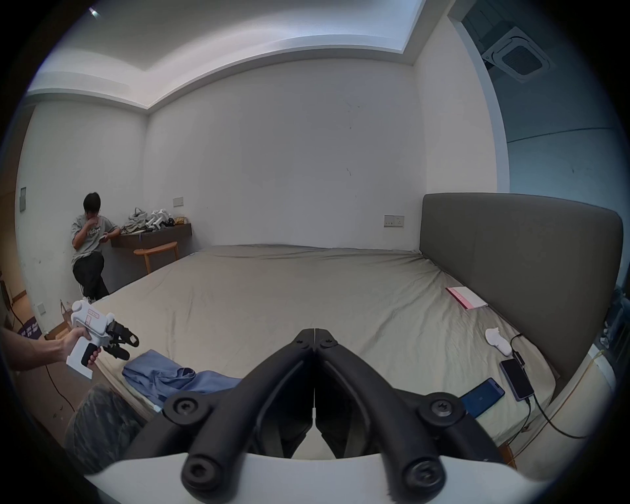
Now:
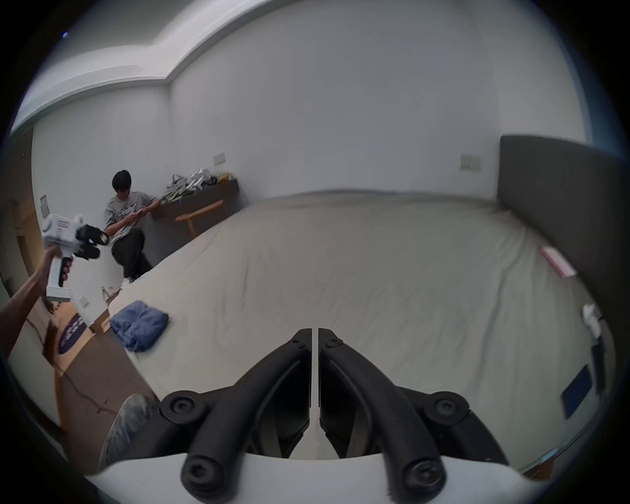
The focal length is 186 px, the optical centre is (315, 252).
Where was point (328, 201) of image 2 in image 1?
[265, 254]
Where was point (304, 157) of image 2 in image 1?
[250, 212]
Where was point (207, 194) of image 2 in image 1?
[163, 233]
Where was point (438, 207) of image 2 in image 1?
[357, 261]
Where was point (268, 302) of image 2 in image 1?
[204, 328]
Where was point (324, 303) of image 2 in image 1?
[242, 331]
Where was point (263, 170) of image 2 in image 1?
[215, 220]
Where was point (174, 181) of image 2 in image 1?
[136, 214]
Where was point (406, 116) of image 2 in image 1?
[338, 182]
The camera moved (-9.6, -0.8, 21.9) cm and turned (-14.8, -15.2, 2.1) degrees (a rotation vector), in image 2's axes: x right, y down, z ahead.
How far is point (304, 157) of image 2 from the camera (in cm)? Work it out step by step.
Match in image 1: (250, 212)
Lens distortion: too large to triangulate
Estimated depth ~ 133.6 cm
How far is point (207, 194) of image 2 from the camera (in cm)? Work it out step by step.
Match in image 1: (163, 233)
Lens distortion: too large to triangulate
Estimated depth ~ 135.8 cm
